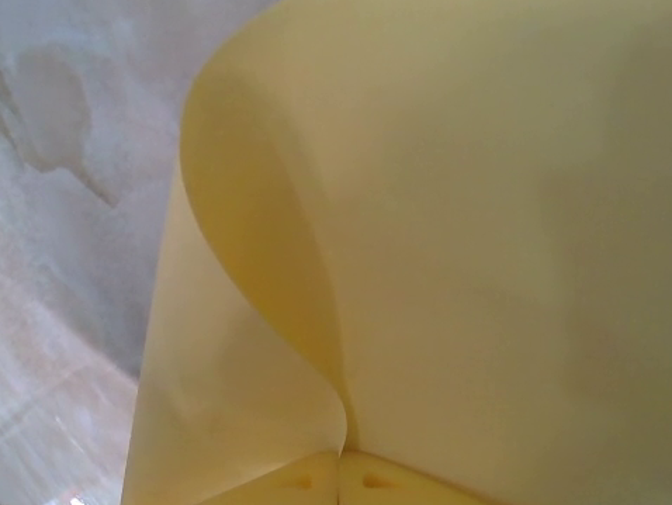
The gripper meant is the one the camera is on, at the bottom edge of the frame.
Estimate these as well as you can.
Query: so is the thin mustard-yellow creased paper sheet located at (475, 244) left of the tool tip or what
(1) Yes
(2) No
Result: (2) No
